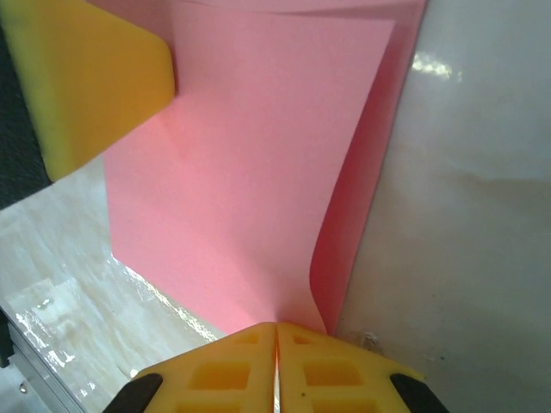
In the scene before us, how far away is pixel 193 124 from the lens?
87 millimetres

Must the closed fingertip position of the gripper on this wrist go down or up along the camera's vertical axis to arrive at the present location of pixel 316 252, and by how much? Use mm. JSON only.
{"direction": "up", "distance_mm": 26}

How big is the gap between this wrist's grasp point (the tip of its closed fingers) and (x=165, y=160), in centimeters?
5.9

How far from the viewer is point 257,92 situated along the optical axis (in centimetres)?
7.4

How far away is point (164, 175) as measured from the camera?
10.0cm

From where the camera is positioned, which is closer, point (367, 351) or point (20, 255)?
point (367, 351)

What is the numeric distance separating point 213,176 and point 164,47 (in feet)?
0.107

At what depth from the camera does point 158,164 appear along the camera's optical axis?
0.100 metres

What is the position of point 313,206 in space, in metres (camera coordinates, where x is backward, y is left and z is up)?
(-0.074, -0.008, 0.001)

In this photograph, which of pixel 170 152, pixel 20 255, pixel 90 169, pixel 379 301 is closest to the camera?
pixel 379 301

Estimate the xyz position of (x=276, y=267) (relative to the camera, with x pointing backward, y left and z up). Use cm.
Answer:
(-8.6, 0.0, -1.4)

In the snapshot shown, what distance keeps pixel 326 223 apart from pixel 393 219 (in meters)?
0.014

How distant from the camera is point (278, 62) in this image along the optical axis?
0.225 ft

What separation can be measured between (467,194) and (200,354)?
0.061 metres

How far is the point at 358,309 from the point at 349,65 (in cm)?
5.1

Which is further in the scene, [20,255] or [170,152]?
[20,255]

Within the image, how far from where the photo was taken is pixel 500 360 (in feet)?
0.203

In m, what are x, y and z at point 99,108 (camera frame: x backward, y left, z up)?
(-0.064, 0.034, 0.019)

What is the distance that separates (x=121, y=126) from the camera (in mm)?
71

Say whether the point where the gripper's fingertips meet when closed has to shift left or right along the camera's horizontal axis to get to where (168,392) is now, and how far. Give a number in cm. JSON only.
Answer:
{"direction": "left", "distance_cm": 1.9}

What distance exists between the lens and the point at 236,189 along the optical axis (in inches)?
3.37

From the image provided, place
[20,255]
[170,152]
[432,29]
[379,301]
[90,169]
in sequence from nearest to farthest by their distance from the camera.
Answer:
[432,29] < [379,301] < [170,152] < [90,169] < [20,255]

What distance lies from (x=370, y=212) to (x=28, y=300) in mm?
240

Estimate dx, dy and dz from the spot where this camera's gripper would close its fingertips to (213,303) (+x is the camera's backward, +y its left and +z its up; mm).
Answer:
(-12, 20, 6)

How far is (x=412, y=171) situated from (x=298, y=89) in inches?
1.09

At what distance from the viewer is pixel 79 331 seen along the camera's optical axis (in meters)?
0.181

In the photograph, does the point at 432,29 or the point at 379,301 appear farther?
the point at 379,301
